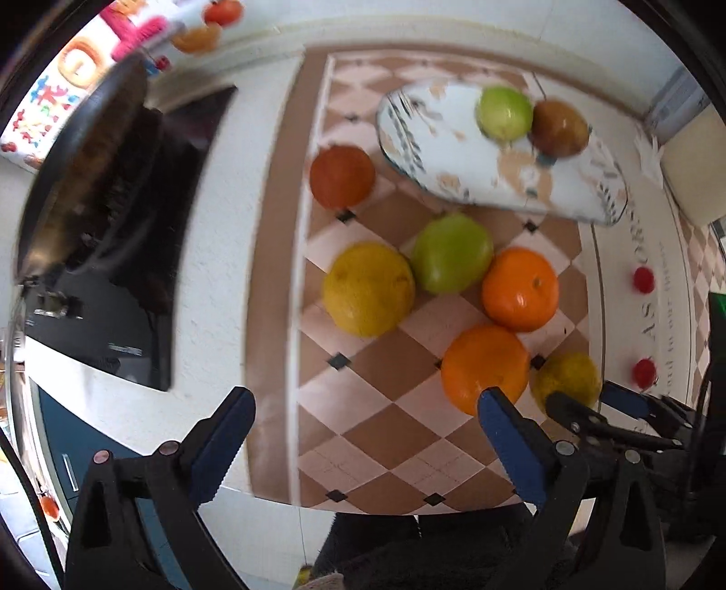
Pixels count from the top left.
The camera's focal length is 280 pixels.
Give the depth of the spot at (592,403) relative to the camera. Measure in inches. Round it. about 6 inches
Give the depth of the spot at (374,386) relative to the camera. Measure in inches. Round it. about 8 inches
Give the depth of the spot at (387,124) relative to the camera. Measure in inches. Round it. about 8 inches
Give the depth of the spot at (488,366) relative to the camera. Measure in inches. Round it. about 6 inches
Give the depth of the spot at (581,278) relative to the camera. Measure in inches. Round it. about 8 inches
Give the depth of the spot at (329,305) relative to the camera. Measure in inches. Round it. about 7 inches
